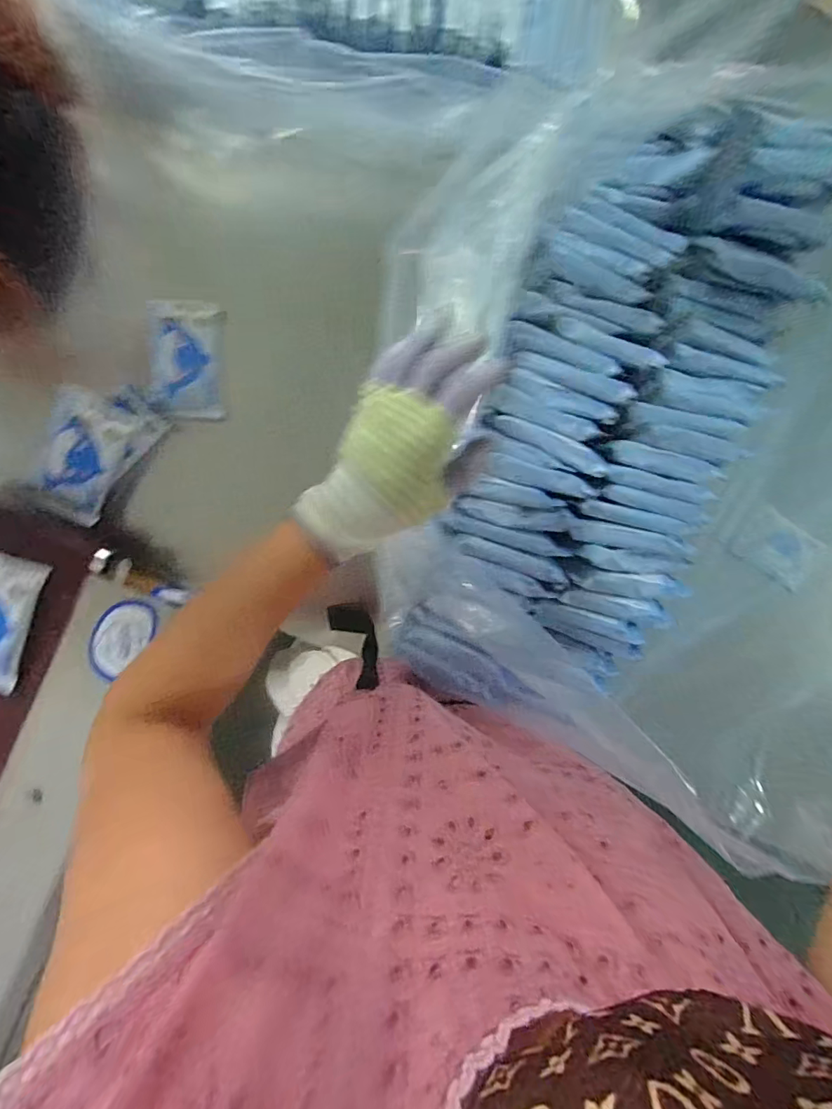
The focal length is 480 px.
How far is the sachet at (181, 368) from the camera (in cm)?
59.6
